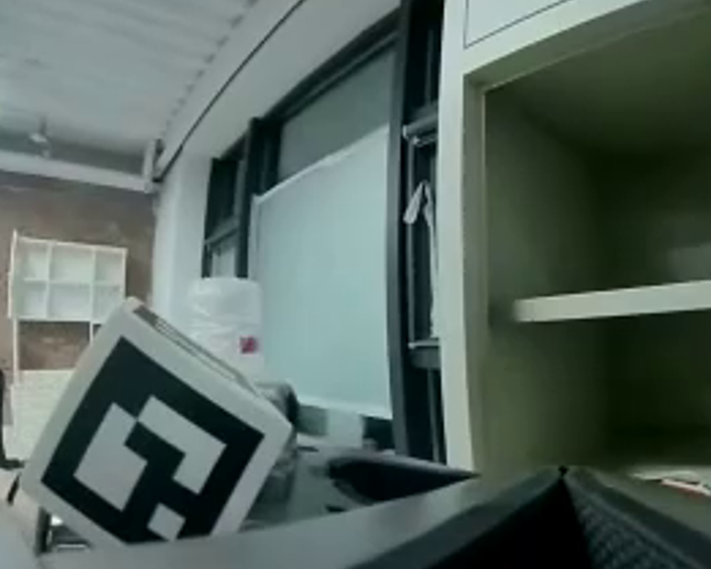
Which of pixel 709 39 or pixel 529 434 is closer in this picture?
pixel 709 39

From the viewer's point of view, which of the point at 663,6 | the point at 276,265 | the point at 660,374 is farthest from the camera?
the point at 276,265

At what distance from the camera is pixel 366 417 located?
6.081ft

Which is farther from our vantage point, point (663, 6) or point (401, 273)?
point (401, 273)

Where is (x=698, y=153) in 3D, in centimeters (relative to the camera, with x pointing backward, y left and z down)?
(-46.2, -50.5, -21.3)

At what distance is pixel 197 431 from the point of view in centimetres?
12.7

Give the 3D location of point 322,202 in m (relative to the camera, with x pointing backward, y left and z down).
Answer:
(-2.208, 0.174, -0.408)

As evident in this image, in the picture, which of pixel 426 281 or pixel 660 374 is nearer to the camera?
pixel 660 374

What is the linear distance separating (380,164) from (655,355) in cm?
147.8

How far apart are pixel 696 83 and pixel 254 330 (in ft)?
5.002

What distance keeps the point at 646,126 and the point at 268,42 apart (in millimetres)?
2375

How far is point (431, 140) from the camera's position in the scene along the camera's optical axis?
1.488m

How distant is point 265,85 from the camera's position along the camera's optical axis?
2752 millimetres

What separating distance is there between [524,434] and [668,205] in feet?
1.470

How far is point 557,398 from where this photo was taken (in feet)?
1.377

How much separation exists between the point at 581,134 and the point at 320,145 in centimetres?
212.2

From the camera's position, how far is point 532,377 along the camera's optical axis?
388 mm

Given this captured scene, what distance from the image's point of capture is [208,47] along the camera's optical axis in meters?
2.819

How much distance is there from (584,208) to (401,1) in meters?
1.704

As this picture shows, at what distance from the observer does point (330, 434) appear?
84.87 inches

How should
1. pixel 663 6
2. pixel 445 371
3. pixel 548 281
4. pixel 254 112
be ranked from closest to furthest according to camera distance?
pixel 663 6 < pixel 445 371 < pixel 548 281 < pixel 254 112

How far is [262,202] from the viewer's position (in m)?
2.936

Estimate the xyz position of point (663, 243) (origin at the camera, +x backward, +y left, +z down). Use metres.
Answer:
(-0.514, -0.466, -0.064)
